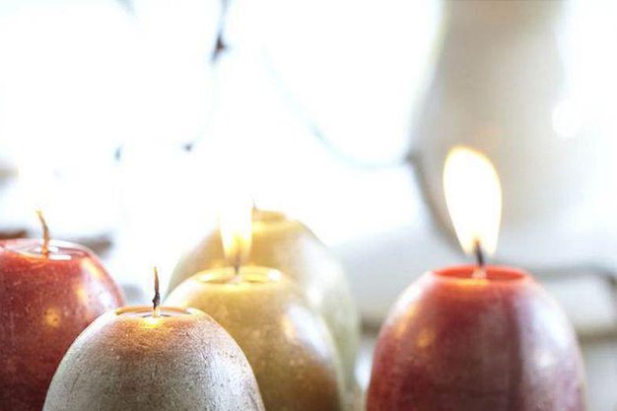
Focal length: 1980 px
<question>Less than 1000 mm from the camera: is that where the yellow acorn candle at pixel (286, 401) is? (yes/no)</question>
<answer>Yes.</answer>
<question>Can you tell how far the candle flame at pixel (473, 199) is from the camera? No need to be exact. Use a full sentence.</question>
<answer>Judging by eye, the candle flame at pixel (473, 199) is 655 mm from the camera.</answer>
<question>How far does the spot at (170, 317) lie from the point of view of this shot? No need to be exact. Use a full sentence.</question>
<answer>Judging by eye, the spot at (170, 317) is 562 mm from the camera.</answer>
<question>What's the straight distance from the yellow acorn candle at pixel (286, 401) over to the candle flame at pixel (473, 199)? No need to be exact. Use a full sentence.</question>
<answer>From the yellow acorn candle at pixel (286, 401) to the candle flame at pixel (473, 199) it is 97 mm.</answer>
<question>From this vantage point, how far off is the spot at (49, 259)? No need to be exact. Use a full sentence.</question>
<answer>From the viewpoint of this photo, the spot at (49, 259) is 613 mm away.</answer>
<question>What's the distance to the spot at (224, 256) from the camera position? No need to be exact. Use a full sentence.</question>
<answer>From the lens, the spot at (224, 256) is about 687 mm away.</answer>
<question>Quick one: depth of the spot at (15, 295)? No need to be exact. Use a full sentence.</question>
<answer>The spot at (15, 295) is at a depth of 602 mm.</answer>
